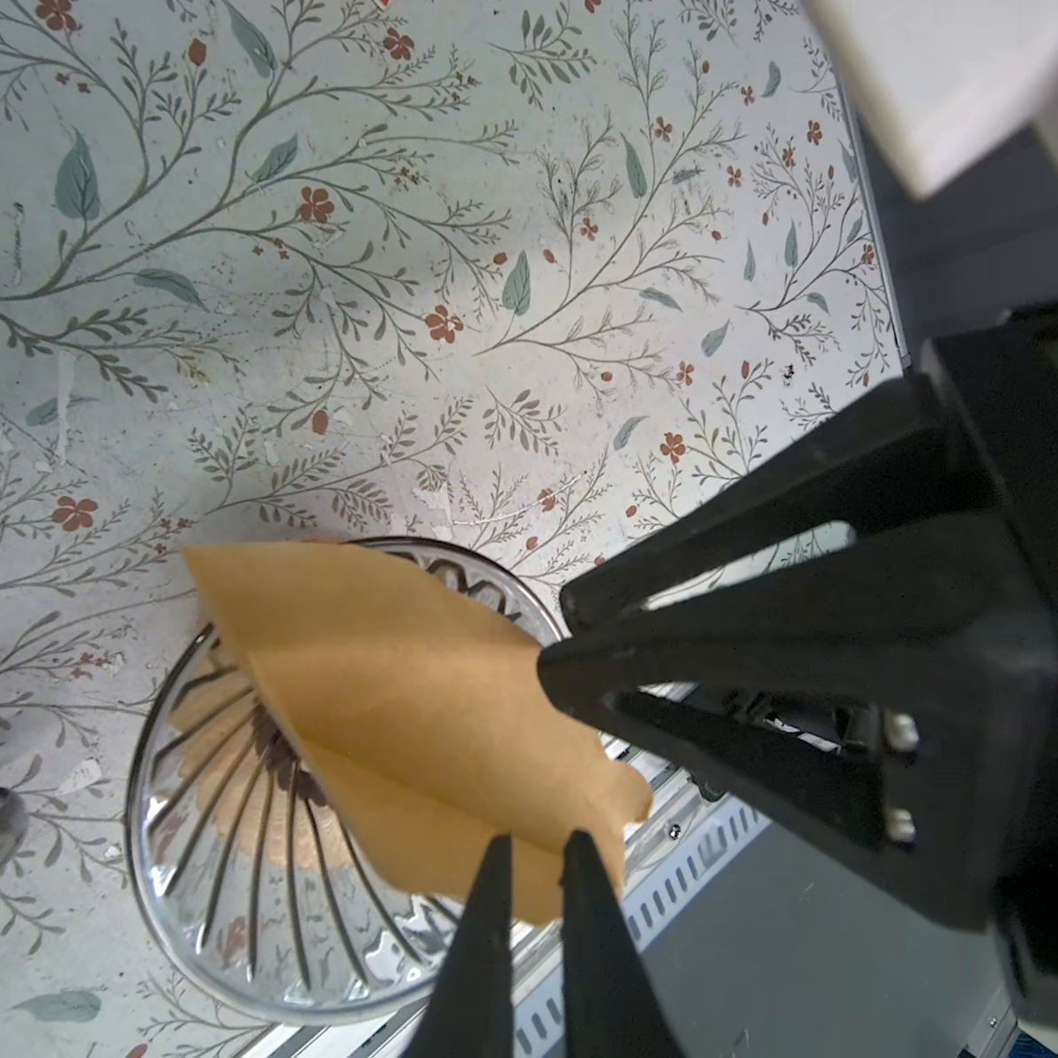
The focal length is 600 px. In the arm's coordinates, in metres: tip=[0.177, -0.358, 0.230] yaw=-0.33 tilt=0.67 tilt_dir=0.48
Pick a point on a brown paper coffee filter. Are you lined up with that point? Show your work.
Brown paper coffee filter: at (393, 677)
Where the gripper would land if it went straight down: (314, 644)
Error right in the image ≈ -0.012 m, after correcting for the viewing angle (in raw pixels, the point is right of the landing spot)
Error up in the image ≈ 0.023 m, after correcting for the viewing angle (in raw pixels, the point is below the landing spot)
Image right, in the arm's axes = (cos(yaw), sin(yaw)) = (cos(-0.33), sin(-0.33)) = (0.946, -0.324)
Image up, in the arm's axes = (-sin(yaw), cos(yaw)) = (0.324, 0.946)
Move = error right * image right + error up * image up = -0.012 * (0.946, -0.324) + 0.023 * (0.324, 0.946) = (-0.004, 0.026) m
New position = tip + move = (0.177, -0.358) + (-0.004, 0.026) = (0.173, -0.332) m
Distance to move = sqrt((-0.004)^2 + 0.026^2) = 0.026 m
Lined up (within 0.02 m)? 0.026 >= 0.02, so no
